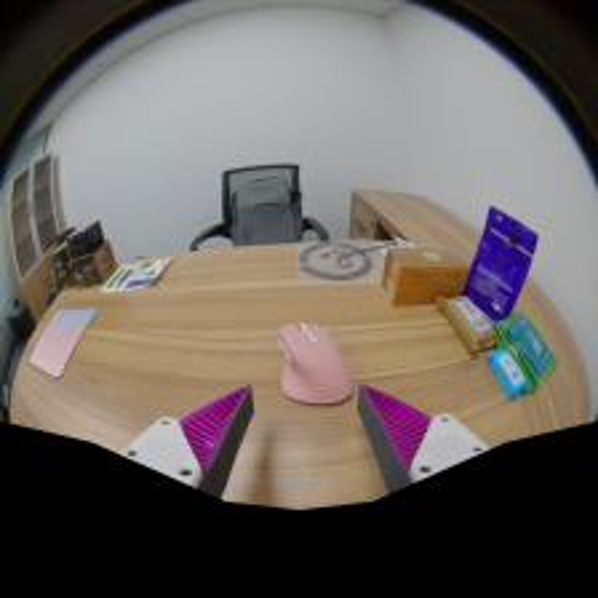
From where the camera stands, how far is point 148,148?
3.915ft

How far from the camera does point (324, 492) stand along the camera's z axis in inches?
6.19

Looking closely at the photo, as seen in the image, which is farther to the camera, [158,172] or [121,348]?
[158,172]

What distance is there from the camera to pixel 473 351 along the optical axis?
0.261m

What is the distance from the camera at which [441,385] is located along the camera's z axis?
24.1cm

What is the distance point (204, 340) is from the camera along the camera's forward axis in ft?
1.049

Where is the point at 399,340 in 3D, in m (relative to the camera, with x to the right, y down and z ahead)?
(0.143, 0.060, 0.311)

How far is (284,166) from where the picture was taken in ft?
3.672

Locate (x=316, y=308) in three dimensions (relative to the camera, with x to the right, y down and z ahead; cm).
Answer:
(2.7, 1.6, 37.5)

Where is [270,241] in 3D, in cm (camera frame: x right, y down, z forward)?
(-13.1, -26.2, 105.2)

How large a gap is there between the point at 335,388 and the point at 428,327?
0.195 metres

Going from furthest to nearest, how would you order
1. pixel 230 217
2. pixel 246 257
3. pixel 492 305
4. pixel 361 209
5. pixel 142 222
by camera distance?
pixel 142 222 > pixel 230 217 > pixel 361 209 > pixel 246 257 > pixel 492 305

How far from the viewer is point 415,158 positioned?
1189 millimetres

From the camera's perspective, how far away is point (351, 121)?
1.211 m

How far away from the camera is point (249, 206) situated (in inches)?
41.11

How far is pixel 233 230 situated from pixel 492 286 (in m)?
1.047

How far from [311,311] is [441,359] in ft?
0.703

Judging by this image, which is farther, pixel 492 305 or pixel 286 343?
pixel 492 305

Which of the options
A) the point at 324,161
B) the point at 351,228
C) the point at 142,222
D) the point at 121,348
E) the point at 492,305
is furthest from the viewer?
the point at 142,222

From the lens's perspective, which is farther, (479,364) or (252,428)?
(479,364)

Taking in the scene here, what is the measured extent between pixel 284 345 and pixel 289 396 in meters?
0.059

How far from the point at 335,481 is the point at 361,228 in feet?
3.543

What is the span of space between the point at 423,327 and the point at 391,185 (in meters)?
1.532
